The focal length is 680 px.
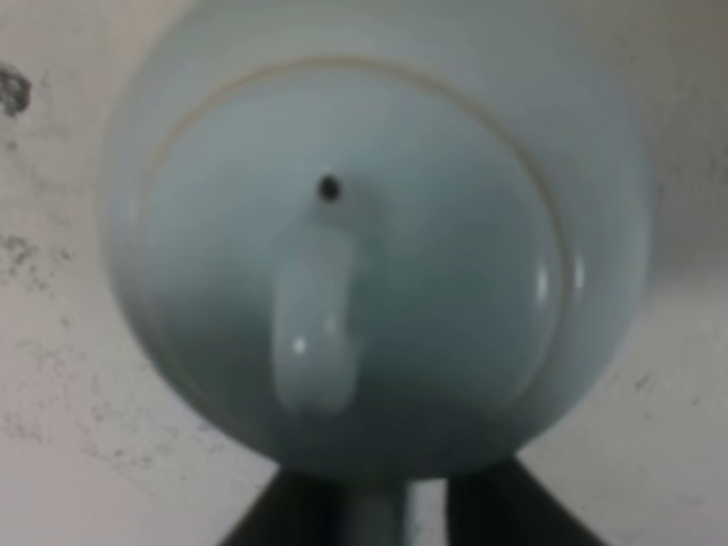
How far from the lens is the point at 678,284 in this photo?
0.141 metres

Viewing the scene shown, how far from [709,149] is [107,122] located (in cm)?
12.2

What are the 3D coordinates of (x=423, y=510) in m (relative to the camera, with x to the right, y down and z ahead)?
(0.015, 0.058, 0.171)

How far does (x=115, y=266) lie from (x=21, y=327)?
0.114ft

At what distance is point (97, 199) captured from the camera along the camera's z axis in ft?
0.507

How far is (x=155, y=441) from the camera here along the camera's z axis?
178mm

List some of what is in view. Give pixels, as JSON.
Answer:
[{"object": "loop handle", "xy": [315, 324]}]

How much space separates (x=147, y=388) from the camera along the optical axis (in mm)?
173

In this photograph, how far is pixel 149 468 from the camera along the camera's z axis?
0.181 meters

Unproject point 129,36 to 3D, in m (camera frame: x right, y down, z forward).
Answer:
(-0.048, -0.049, 0.142)

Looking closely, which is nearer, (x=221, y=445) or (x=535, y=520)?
(x=535, y=520)

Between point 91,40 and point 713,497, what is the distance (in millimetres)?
168

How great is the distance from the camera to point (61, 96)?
0.149 m

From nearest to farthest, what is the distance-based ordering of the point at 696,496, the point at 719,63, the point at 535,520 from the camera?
the point at 535,520, the point at 719,63, the point at 696,496

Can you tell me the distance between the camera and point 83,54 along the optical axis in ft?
0.475

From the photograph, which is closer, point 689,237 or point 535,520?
point 535,520

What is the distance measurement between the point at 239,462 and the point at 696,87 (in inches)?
5.24

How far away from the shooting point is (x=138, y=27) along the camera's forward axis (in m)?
0.141
